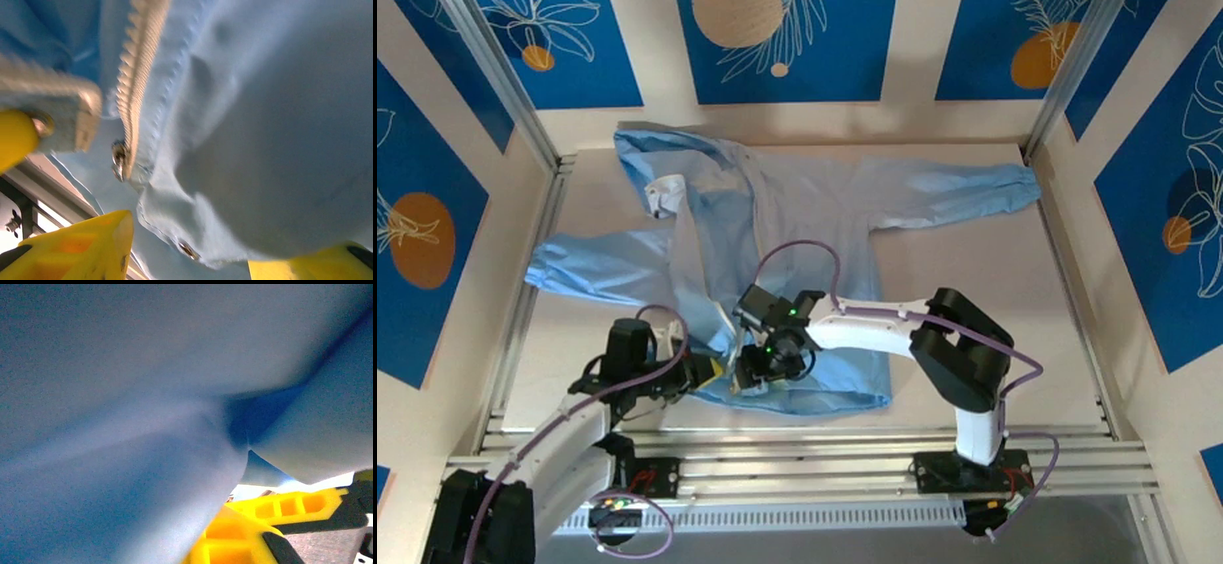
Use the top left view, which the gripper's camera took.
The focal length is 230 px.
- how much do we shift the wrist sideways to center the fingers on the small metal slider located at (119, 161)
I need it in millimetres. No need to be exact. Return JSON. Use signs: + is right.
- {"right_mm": -37}
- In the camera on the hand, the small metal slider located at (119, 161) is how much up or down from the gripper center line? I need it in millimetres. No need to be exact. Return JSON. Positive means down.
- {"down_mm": -7}
